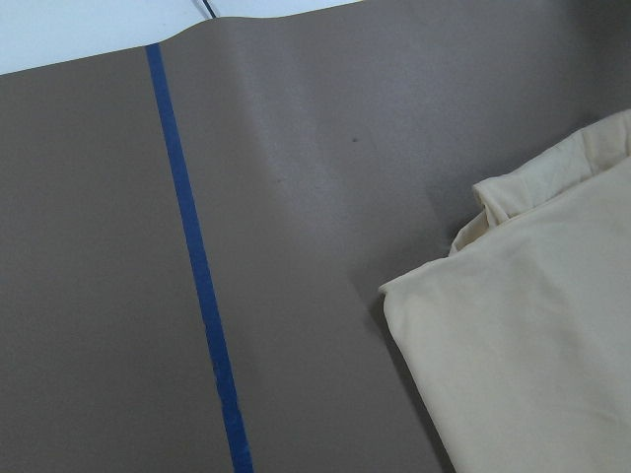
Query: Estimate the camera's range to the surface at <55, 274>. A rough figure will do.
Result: It's roughly 28 centimetres from the lens.
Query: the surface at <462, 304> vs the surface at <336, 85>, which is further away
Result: It would be the surface at <336, 85>.
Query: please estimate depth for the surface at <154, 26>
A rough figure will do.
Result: Around 36 centimetres.
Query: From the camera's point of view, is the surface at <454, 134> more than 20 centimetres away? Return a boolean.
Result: true
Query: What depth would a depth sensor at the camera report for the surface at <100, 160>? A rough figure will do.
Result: Its depth is about 31 centimetres.
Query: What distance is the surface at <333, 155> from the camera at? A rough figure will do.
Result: The camera is 31 centimetres from the surface at <333, 155>.
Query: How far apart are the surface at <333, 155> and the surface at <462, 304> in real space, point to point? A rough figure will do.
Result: approx 13 centimetres
